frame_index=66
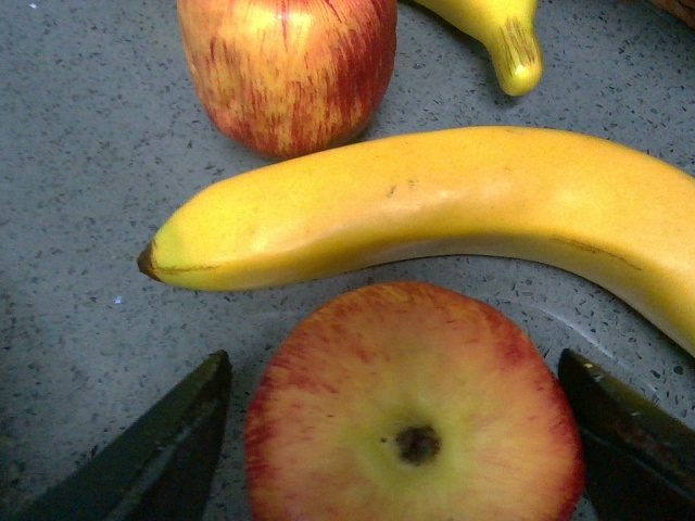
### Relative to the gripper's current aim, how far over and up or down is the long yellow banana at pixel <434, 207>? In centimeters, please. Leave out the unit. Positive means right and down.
[1.5, -2.5]

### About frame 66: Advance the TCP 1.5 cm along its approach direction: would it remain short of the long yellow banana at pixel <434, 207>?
Yes.

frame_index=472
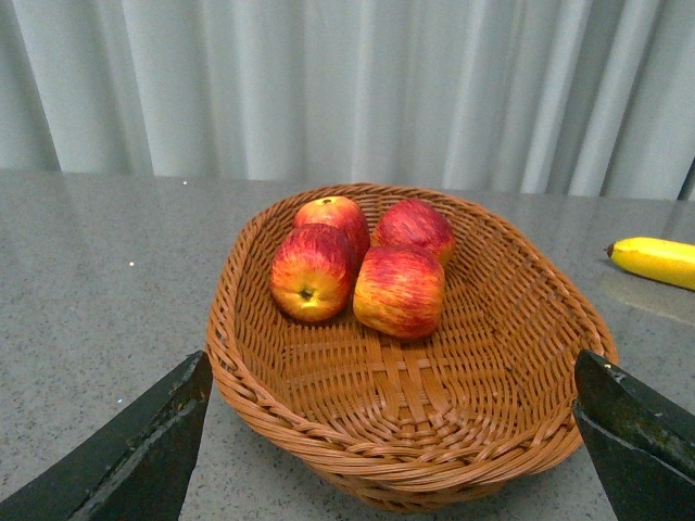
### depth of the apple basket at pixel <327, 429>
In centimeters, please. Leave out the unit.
18.4

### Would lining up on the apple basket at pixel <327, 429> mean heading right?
No.

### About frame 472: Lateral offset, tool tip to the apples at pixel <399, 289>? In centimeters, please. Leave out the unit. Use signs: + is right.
2.6

